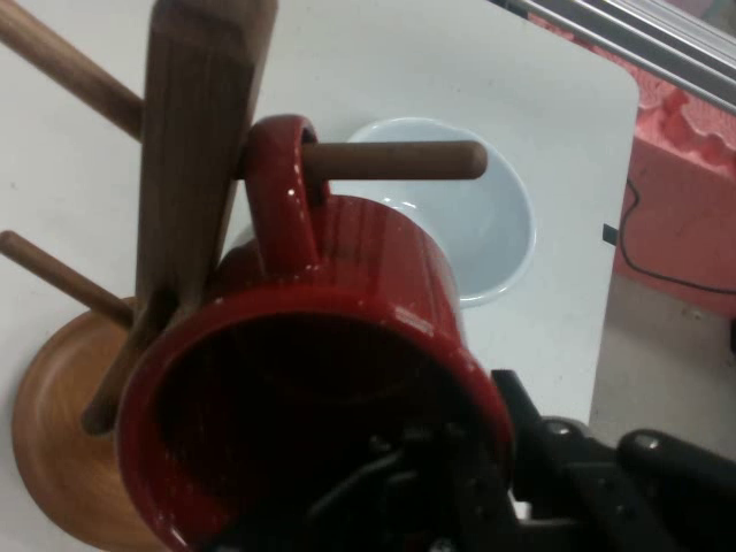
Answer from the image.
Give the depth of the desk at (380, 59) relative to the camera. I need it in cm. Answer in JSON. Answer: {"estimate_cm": 57.6}
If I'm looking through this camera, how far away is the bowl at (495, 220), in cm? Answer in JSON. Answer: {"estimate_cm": 47.4}
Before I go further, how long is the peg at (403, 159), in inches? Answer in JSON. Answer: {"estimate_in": 1.7}
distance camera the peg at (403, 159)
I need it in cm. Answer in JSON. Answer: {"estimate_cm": 16.0}
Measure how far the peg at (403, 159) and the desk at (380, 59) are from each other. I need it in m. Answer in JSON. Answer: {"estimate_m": 0.443}
